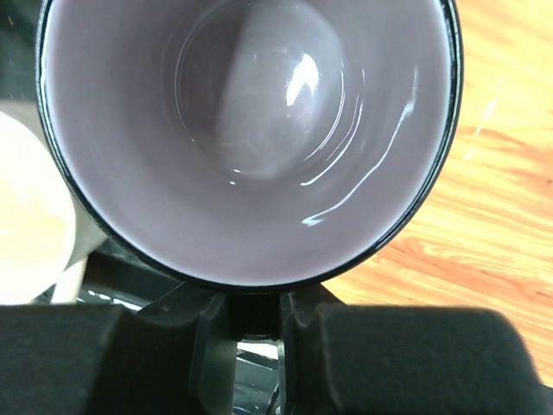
greater camera distance (the surface at (x=448, y=162), the surface at (x=33, y=107)) = surface at (x=448, y=162)
line length the surface at (x=33, y=107) to the surface at (x=153, y=97) (millimetres) = 83
shallower of the surface at (x=493, y=272) and the surface at (x=268, y=143) = surface at (x=268, y=143)
nearer item, the surface at (x=153, y=97) vs the surface at (x=424, y=266) = surface at (x=153, y=97)
distance between the surface at (x=448, y=162) and the surface at (x=268, y=143) (millimetres) = 157
d(the surface at (x=424, y=266), the surface at (x=473, y=295)) (millimetres) = 48
camera range to the surface at (x=473, y=295) (millimetres) = 254
